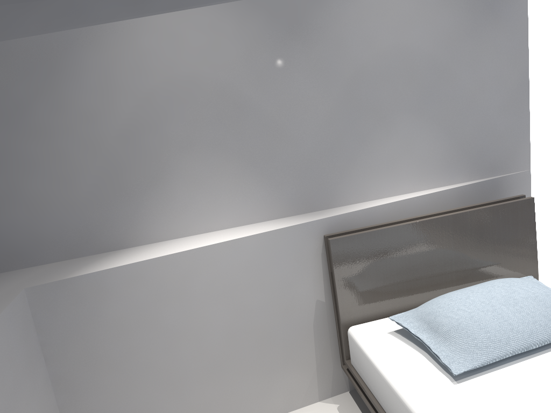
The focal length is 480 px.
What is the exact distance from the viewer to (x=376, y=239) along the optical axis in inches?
83.9

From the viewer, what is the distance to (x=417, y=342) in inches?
75.6

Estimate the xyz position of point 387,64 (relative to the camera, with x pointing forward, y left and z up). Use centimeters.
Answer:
(221, -52, 66)

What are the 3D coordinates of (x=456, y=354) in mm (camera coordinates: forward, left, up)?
(1708, -646, -529)

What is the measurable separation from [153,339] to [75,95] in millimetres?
1057

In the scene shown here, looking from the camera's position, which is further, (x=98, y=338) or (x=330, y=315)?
(x=330, y=315)

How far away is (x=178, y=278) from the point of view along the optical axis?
1.98 meters

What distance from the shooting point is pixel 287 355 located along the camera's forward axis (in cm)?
221

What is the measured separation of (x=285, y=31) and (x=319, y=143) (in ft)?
1.69

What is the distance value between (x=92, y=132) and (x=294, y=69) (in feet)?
2.97

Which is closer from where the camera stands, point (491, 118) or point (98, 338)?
point (98, 338)

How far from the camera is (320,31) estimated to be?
2.11m

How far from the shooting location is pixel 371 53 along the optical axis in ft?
7.16

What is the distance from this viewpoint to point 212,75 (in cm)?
205

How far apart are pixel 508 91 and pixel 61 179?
2.14 m

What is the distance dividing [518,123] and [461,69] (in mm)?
429

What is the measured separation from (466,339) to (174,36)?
5.42 feet

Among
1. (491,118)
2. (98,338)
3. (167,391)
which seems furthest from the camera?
(491,118)

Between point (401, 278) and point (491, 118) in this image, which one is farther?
point (491, 118)

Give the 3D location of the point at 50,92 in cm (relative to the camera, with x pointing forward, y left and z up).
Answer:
(193, 91, 46)

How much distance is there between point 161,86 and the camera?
2018 millimetres

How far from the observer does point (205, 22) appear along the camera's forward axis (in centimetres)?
200

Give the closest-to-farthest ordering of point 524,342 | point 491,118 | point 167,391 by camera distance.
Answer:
point 524,342, point 167,391, point 491,118
